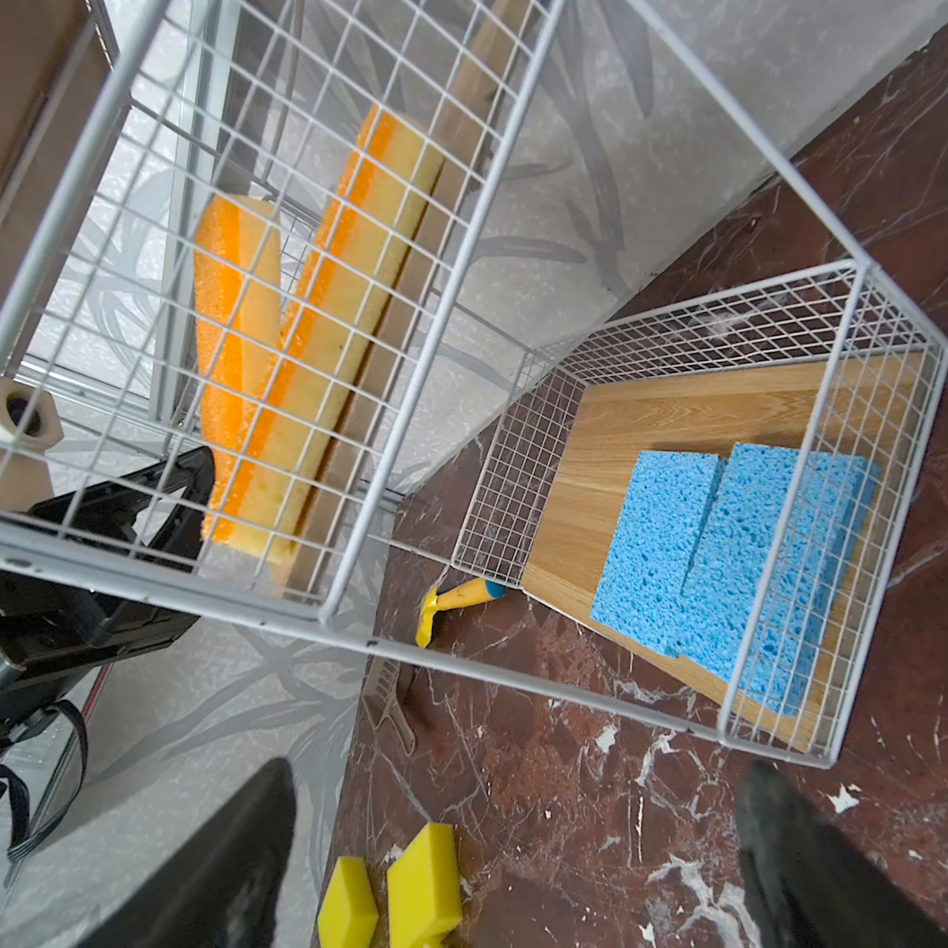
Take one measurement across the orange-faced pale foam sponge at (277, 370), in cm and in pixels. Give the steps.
Real size: about 11.1 cm
Endpoints: (214, 539), (378, 106)
Size in pixels = sqrt((378 - 214)^2 + (539 - 106)^2) = 463 px
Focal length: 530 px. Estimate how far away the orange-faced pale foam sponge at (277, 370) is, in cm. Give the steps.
Distance = focal length * real size / size in pixels = 530 * 11.1 / 463 = 12.7 cm
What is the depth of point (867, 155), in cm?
34.2
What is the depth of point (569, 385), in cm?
57.3
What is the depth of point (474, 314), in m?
0.62
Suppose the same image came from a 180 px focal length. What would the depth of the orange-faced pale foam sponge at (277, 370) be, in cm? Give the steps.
Distance = focal length * real size / size in pixels = 180 * 11.1 / 463 = 4.3 cm
